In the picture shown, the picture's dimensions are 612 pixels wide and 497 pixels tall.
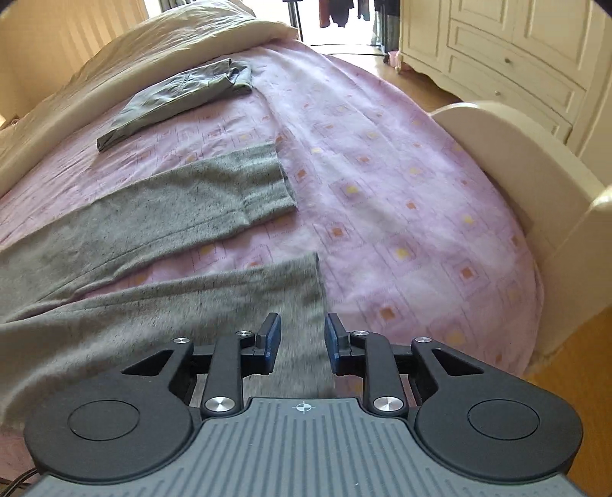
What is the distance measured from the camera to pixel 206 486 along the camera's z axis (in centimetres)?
3.4

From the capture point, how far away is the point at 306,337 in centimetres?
20.3

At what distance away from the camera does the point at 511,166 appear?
0.784 ft

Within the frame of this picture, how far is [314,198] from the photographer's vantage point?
28.0cm

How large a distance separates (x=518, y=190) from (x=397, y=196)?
0.14 m

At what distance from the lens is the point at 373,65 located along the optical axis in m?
1.81

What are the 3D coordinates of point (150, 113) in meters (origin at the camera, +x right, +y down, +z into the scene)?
(-0.304, -0.283, 0.457)

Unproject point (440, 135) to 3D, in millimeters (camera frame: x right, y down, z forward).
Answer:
(181, -158, 321)

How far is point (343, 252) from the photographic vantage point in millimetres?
244

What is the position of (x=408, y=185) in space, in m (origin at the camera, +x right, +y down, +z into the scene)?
(0.114, -0.075, 0.286)

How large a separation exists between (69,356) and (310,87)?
0.54 meters

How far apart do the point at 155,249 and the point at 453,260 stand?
297 millimetres

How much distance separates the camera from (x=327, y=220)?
0.26 meters

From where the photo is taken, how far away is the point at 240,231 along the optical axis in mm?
278

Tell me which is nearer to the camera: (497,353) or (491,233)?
(497,353)

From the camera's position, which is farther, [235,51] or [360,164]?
[235,51]

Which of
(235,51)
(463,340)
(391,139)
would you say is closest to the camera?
(463,340)

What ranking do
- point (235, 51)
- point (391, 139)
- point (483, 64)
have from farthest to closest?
1. point (483, 64)
2. point (235, 51)
3. point (391, 139)

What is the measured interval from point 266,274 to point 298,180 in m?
0.12

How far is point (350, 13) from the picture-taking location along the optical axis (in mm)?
1559

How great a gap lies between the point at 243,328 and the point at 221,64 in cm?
60.2

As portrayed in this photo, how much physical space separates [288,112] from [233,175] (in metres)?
0.15
